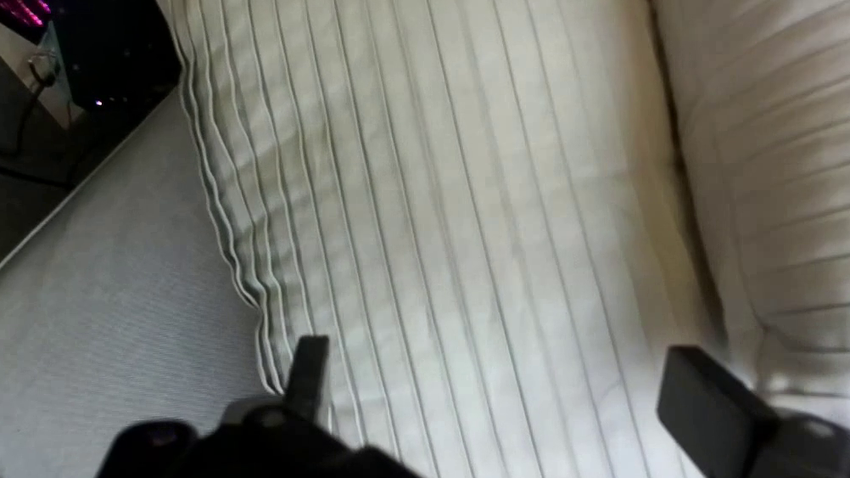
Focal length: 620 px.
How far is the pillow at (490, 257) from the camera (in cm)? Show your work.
Real span ≈ 20.6 cm
Edge pixels: (226, 257), (694, 257)
Span in pixels = 694 − 226 = 468 px
Distance = focal length × real span / span in pixels = 620 × 20.6 / 468 = 27.3 cm
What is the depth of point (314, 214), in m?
0.276
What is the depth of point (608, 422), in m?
0.255
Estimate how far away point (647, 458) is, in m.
0.251
